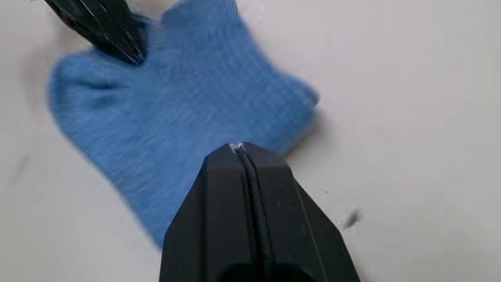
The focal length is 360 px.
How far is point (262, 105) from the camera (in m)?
0.137
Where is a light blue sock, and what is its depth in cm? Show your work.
Location: (147, 123)
Edge pixels: (100, 168), (252, 40)
Size in the image = √((252 - 100)² + (168 - 40)²) = 199 px
True size ≈ 8.5 cm
Distance = focal length × true size / size in the image = 360 × 8.5 / 199 = 15.4 cm
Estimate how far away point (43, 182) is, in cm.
16.1
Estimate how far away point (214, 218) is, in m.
0.064
